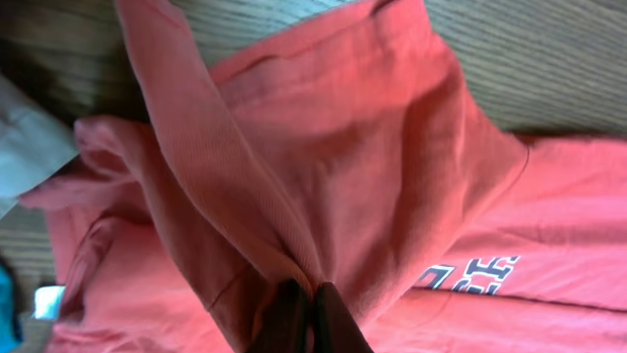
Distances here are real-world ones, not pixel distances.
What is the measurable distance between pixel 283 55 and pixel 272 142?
4.9 centimetres

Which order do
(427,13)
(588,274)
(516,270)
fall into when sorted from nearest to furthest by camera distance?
(427,13) < (516,270) < (588,274)

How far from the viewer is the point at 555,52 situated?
0.205 m

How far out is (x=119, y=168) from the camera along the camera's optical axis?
0.555ft

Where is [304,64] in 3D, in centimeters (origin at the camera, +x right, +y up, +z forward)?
(-0.5, 6.1, 17.9)

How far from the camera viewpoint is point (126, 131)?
6.18 inches

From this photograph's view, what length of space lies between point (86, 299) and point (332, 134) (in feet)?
0.574

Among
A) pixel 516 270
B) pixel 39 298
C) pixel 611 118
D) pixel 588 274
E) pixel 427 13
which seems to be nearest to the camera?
pixel 427 13

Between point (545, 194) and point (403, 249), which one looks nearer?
point (403, 249)

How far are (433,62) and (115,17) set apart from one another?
169 millimetres

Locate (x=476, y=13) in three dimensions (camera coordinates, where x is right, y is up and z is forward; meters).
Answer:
(0.091, 0.091, 0.183)

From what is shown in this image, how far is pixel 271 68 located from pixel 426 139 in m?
0.107

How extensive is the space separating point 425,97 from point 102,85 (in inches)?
7.07

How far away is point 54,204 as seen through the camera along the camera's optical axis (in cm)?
17.4

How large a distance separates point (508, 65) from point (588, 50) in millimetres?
57

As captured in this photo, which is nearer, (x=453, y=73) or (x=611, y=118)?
(x=453, y=73)

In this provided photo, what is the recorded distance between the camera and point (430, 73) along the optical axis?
0.650ft

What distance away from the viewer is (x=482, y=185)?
0.779ft

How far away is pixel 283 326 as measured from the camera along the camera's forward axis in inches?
2.54

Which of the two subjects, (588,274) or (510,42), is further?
(588,274)

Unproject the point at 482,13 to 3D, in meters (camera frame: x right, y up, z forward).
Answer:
(0.095, 0.092, 0.184)

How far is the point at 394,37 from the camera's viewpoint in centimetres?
18.1

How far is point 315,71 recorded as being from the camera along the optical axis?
18.3cm
